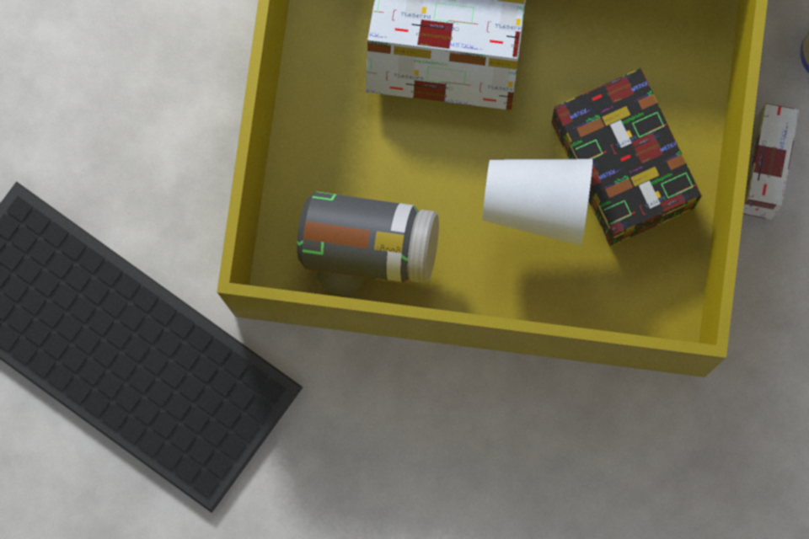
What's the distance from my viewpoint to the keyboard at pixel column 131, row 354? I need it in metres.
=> around 2.15 meters
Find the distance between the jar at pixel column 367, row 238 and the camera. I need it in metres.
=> around 2.07 meters
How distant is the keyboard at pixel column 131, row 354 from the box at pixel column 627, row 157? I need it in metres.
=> around 0.45 meters
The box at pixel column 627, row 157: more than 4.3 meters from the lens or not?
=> no
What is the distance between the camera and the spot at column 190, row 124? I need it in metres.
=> around 2.19 meters
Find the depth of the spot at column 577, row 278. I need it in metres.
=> around 2.16 meters
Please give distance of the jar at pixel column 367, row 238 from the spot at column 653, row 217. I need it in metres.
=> around 0.24 meters
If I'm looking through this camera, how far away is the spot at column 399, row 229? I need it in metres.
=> around 2.07 meters
